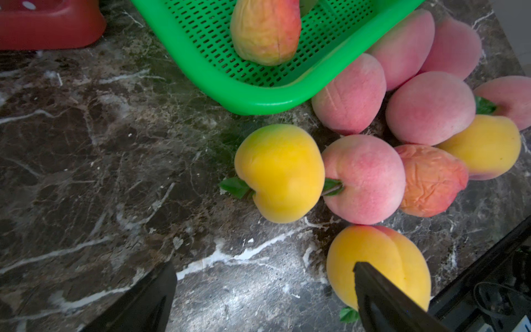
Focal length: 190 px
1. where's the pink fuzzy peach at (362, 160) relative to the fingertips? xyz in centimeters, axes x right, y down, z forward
[8.4, -5.3, 6.4]
